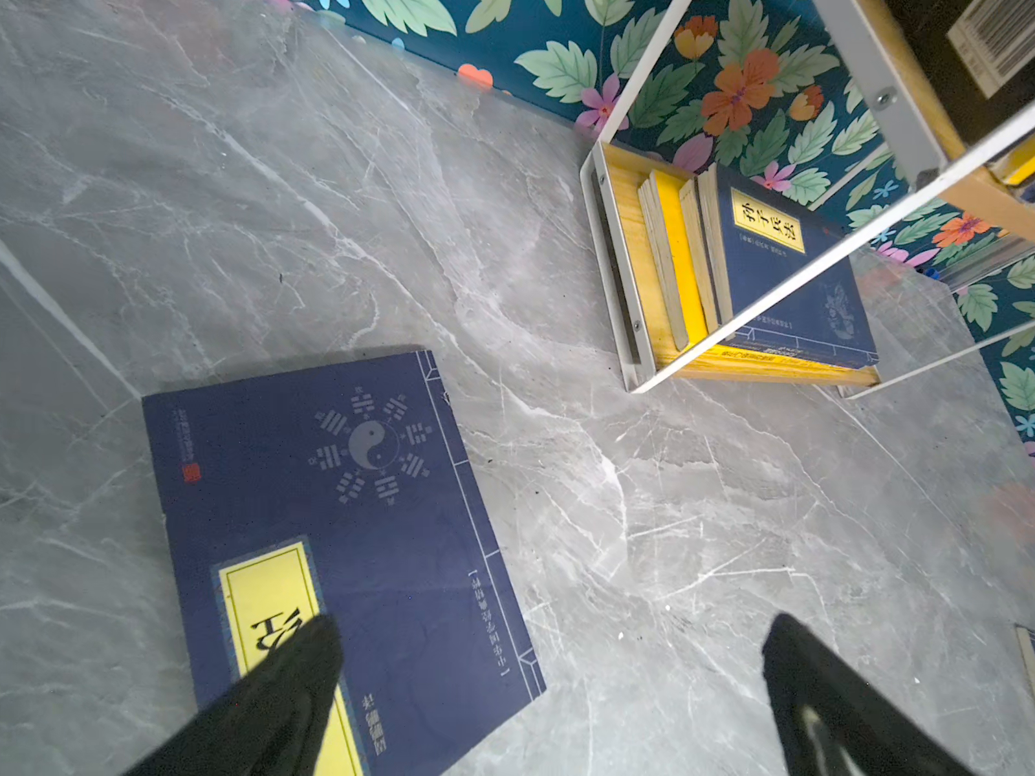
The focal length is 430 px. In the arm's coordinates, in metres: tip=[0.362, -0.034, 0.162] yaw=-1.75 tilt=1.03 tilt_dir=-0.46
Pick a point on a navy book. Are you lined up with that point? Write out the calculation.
Navy book: pixel (323, 507)
Going straight down, the gripper lands at: (426, 646)
Offset right in the picture ≈ -0.056 m
Offset up in the picture ≈ 0.054 m
Picture right, in the arm's axes = (cos(yaw), sin(yaw)) = (cos(-1.75), sin(-1.75)) = (-0.178, -0.984)
Picture up, in the arm's axes = (-sin(yaw), cos(yaw)) = (0.984, -0.178)
Move = offset right * picture right + offset up * picture up = -0.056 * (-0.178, -0.984) + 0.054 * (0.984, -0.178) = (0.063, 0.045) m
Goal = tip + move = (0.362, -0.034) + (0.063, 0.045) = (0.425, 0.011) m
Length of the move = sqrt(0.063^2 + 0.045^2) = 0.077 m
Lined up (within 0.02 m)? 0.077 >= 0.02, so no
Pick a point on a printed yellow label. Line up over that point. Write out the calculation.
Printed yellow label: pixel (759, 216)
Going straight down, the gripper lands at: (426, 646)
Offset right in the picture ≈ 0.204 m
Offset up in the picture ≈ 0.278 m
Picture right, in the arm's axes = (cos(yaw), sin(yaw)) = (cos(-1.75), sin(-1.75)) = (-0.178, -0.984)
Picture up, in the arm's axes = (-sin(yaw), cos(yaw)) = (0.984, -0.178)
Move = offset right * picture right + offset up * picture up = 0.204 * (-0.178, -0.984) + 0.278 * (0.984, -0.178) = (0.237, -0.250) m
Goal = tip + move = (0.362, -0.034) + (0.237, -0.250) = (0.599, -0.284) m
Length of the move = sqrt(0.237^2 + (-0.250)^2) = 0.344 m
Lined up already (within 0.02 m)? 0.344 >= 0.02, so no
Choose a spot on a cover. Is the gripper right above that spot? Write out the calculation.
Cover: pixel (815, 327)
Going straight down, the gripper lands at: (426, 646)
Offset right in the picture ≈ 0.266 m
Offset up in the picture ≈ 0.209 m
Picture right, in the arm's axes = (cos(yaw), sin(yaw)) = (cos(-1.75), sin(-1.75)) = (-0.178, -0.984)
Picture up, in the arm's axes = (-sin(yaw), cos(yaw)) = (0.984, -0.178)
Move = offset right * picture right + offset up * picture up = 0.266 * (-0.178, -0.984) + 0.209 * (0.984, -0.178) = (0.158, -0.299) m
Goal = tip + move = (0.362, -0.034) + (0.158, -0.299) = (0.520, -0.333) m
Length of the move = sqrt(0.158^2 + (-0.299)^2) = 0.338 m
Lined up (within 0.02 m)? 0.338 >= 0.02, so no
